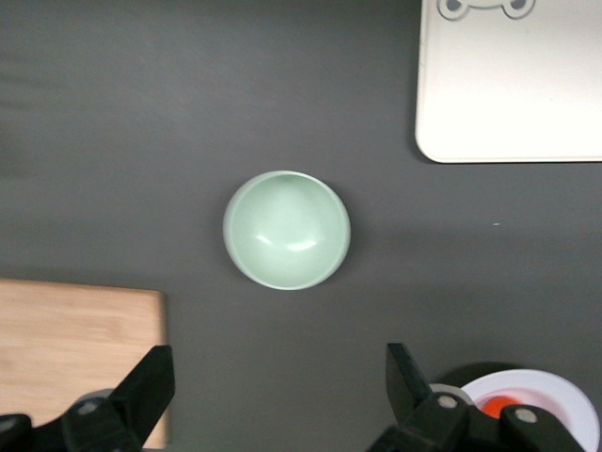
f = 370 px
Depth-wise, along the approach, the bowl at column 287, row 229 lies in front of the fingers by 29.3 cm.
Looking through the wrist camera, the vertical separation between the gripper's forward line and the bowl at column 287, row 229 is 3.8 cm up.
